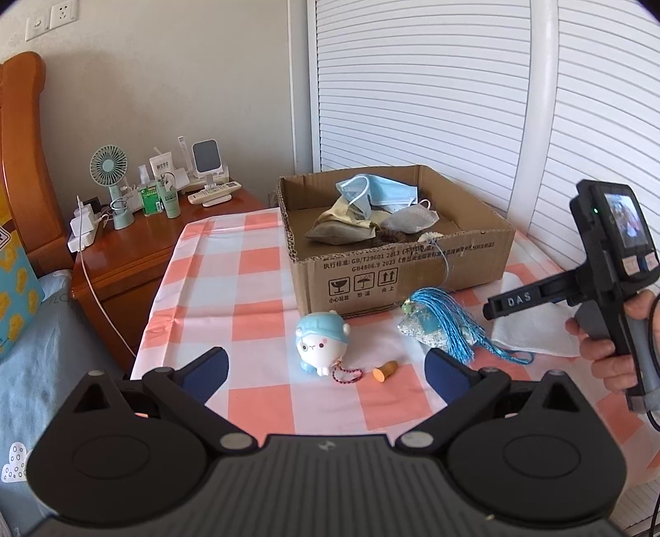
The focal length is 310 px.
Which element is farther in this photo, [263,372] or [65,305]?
[65,305]

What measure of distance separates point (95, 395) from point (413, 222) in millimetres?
372

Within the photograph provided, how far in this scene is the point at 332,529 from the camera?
0.037 m

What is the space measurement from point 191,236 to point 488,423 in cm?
48.8

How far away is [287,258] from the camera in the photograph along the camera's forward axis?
40.6cm

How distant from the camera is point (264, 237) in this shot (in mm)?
453

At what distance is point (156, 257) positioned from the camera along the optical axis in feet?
1.777

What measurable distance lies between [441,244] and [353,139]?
0.686m

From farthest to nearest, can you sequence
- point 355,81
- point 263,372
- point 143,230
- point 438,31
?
point 355,81 → point 143,230 → point 438,31 → point 263,372

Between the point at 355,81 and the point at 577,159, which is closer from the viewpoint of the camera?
the point at 577,159

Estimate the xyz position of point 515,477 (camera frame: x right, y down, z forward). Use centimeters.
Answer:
(3.7, 3.9, 4.2)

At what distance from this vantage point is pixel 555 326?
273 millimetres

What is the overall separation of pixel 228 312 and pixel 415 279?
202 millimetres

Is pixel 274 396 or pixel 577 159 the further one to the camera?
pixel 577 159

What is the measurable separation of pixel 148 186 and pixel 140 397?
2.369ft

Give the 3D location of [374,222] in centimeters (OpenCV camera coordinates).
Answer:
(6.4, -7.3, 40.2)

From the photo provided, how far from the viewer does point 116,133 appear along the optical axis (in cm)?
66.9

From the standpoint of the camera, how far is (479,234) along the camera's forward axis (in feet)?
0.943

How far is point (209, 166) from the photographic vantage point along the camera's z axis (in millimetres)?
684

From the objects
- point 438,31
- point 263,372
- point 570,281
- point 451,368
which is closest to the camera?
point 451,368

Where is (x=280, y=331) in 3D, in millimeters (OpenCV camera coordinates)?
(-45, 53, 304)

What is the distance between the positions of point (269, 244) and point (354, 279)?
7.54 inches

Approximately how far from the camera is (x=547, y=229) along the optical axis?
0.432 m
